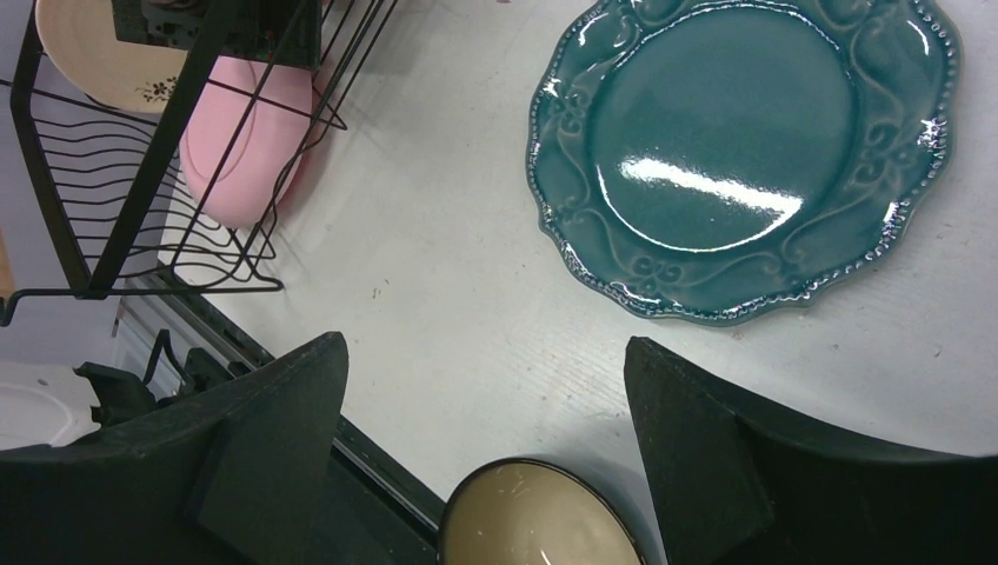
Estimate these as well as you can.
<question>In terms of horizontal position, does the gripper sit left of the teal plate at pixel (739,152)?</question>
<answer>yes</answer>
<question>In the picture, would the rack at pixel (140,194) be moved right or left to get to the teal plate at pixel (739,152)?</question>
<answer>right</answer>
